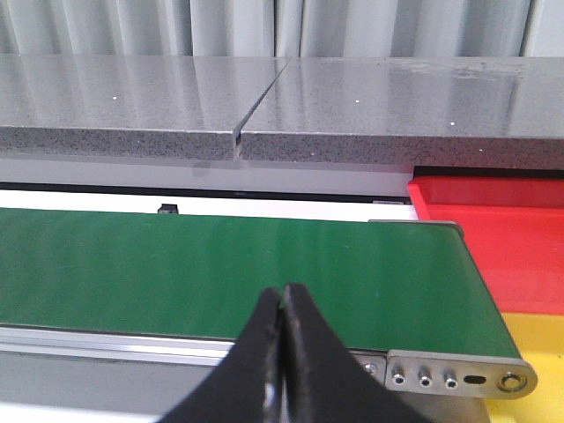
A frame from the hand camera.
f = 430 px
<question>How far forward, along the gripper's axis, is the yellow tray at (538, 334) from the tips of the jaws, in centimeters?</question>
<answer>18</answer>
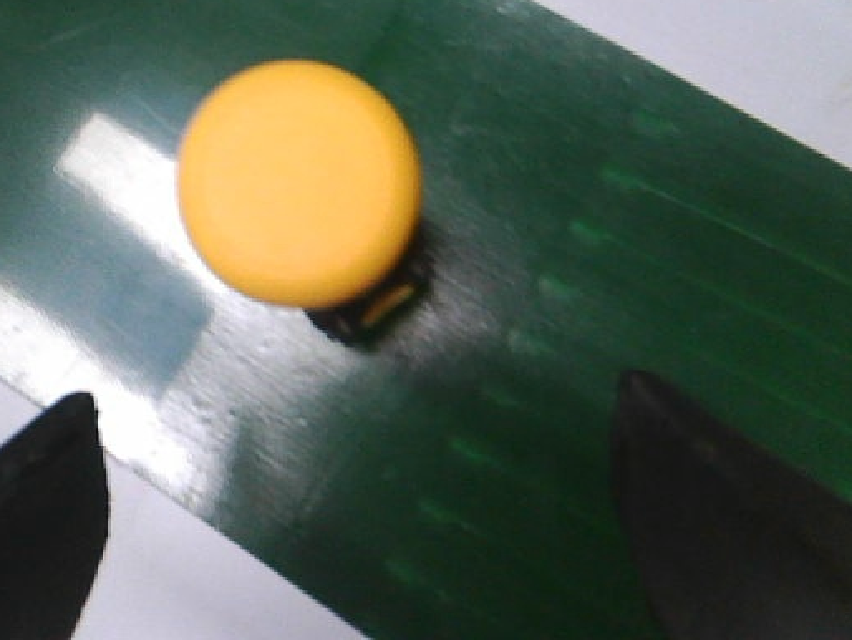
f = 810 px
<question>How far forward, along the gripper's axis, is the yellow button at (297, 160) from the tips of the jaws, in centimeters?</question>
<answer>3</answer>
